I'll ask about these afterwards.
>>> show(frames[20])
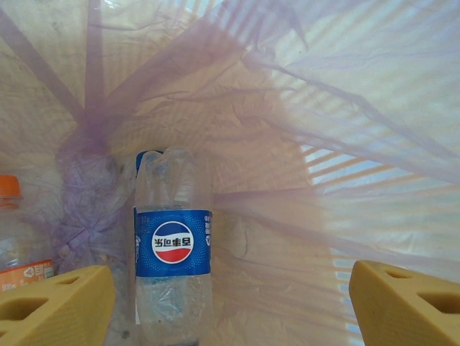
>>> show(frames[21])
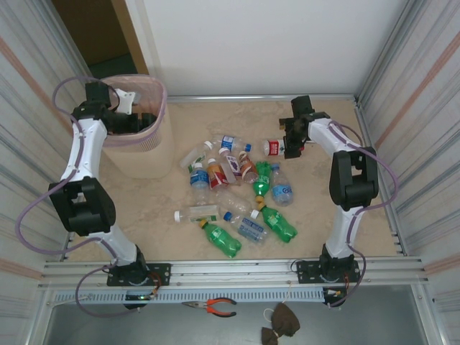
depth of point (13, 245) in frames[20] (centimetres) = 22.0
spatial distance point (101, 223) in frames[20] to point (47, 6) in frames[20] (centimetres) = 20.4
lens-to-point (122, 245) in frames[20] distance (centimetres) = 27.9
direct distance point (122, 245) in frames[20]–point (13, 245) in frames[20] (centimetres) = 8.8
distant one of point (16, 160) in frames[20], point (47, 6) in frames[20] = point (16, 160) in frames[20]
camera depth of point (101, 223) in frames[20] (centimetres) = 27.5
